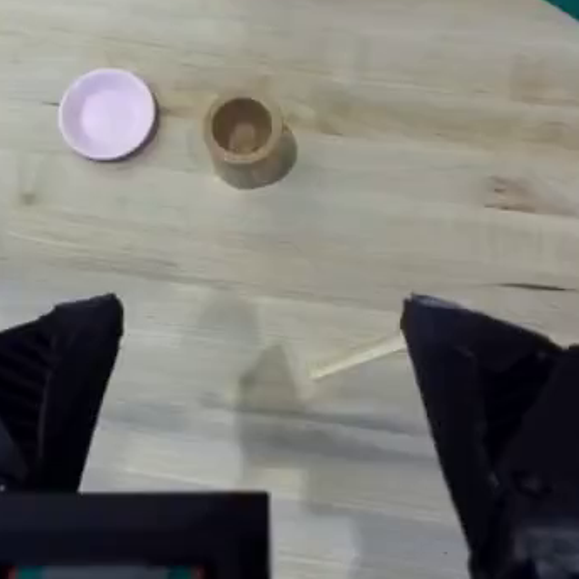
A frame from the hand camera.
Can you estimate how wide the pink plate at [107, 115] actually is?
7.9 centimeters wide.
